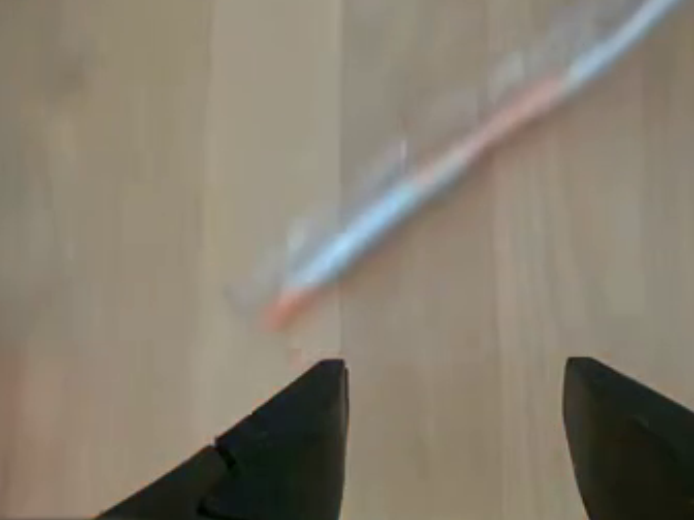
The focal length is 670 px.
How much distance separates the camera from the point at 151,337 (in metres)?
0.218

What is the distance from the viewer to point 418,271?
0.201 m

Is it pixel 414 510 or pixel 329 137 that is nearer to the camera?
pixel 414 510

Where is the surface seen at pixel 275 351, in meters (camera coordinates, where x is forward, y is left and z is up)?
(0.207, 0.022, -0.028)

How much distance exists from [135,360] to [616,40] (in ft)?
0.589

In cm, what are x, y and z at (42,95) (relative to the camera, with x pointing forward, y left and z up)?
(24.5, 10.8, 5.8)

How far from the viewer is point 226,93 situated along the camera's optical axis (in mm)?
228

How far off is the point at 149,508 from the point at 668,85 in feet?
0.621

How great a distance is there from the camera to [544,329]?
19.0 cm

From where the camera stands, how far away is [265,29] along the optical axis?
0.228m

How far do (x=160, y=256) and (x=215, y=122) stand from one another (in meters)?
0.048

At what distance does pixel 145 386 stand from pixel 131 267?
0.129ft

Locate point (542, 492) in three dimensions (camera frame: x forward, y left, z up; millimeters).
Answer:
(182, -54, -65)

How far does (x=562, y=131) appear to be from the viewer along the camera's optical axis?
198 mm

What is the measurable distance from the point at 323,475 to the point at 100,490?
0.154 meters

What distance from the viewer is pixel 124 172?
0.759 ft

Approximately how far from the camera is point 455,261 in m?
0.199

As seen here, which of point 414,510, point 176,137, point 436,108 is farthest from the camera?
point 176,137

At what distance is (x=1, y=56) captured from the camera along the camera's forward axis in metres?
0.252

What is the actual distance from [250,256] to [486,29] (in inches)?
4.09

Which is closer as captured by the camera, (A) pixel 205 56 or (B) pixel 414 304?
(B) pixel 414 304

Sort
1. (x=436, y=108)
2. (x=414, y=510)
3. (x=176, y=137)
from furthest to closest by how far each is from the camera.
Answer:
(x=176, y=137)
(x=436, y=108)
(x=414, y=510)

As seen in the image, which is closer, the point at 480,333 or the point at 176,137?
the point at 480,333
